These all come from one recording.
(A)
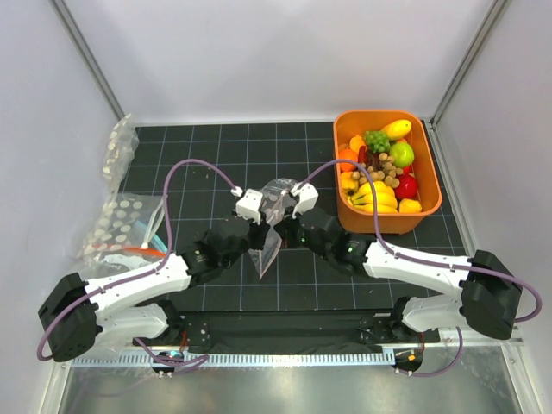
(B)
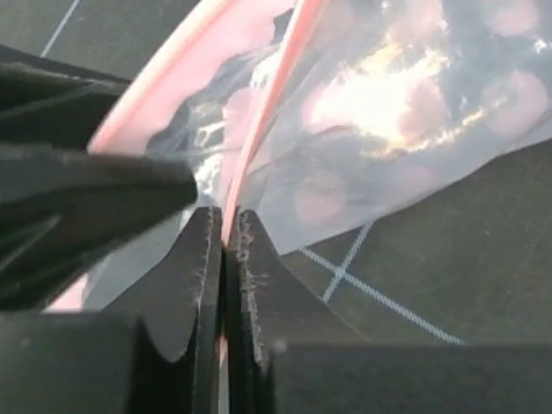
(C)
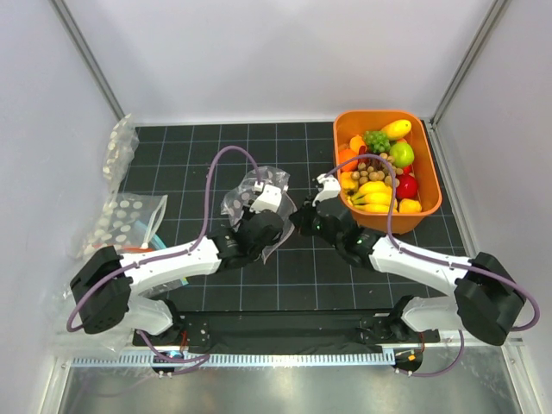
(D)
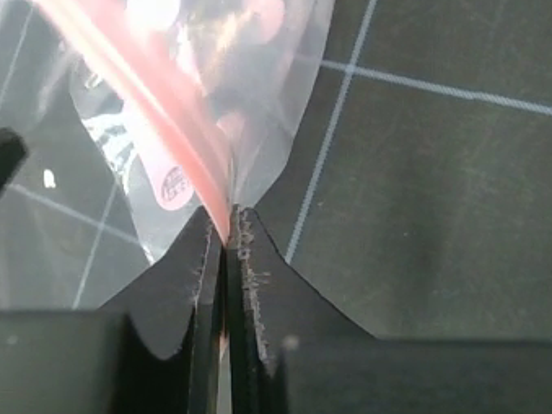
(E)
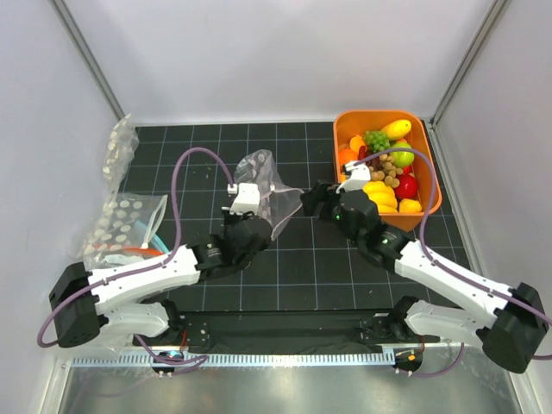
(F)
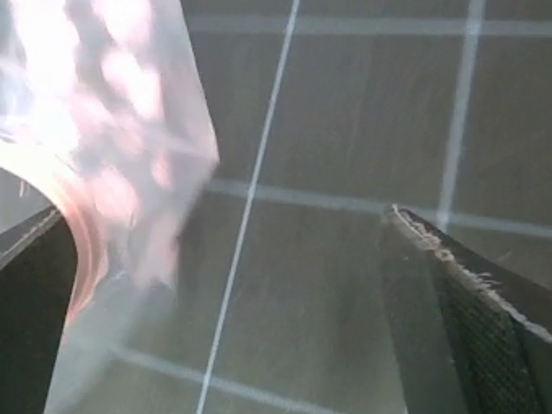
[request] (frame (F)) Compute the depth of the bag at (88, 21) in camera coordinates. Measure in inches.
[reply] 17.9 in.
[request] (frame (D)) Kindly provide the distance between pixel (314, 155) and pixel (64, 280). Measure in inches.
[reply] 6.0 in.
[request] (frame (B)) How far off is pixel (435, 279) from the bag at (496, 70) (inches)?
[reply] 3.7 in.
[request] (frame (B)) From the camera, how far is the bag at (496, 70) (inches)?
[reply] 10.8 in.
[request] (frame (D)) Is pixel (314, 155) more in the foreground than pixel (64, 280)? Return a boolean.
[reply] True
